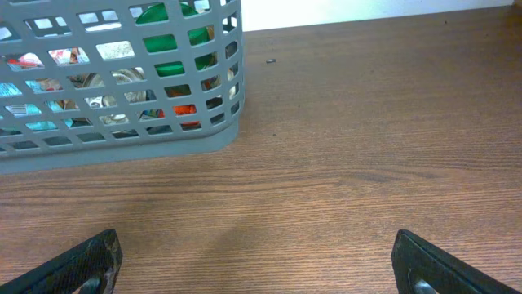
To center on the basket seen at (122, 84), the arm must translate left.
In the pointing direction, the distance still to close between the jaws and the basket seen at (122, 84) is 6.2 in.
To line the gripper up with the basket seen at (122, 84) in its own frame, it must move 1.0 in up.
